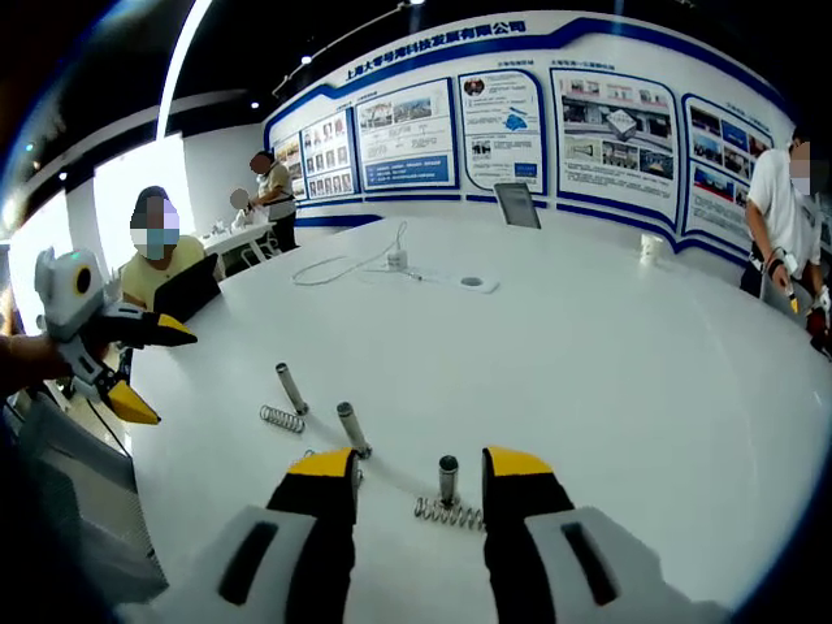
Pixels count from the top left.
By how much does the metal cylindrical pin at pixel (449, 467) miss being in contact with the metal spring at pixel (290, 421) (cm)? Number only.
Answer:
14.2
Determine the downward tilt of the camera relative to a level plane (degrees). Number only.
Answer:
29
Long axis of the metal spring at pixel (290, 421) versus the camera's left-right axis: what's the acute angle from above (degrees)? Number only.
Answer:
14
